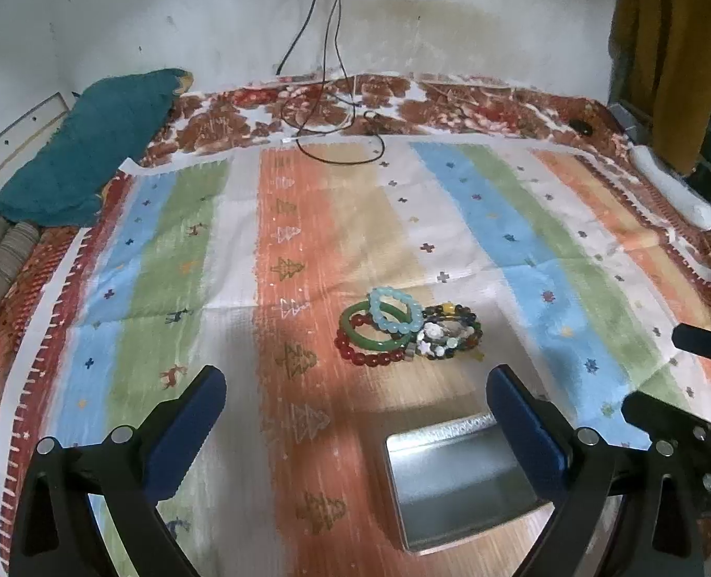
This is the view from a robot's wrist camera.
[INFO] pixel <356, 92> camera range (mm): 781
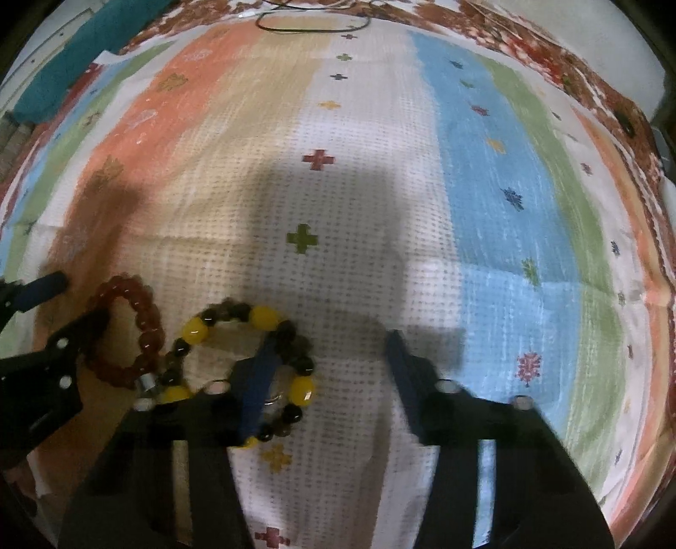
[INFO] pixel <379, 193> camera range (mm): 144
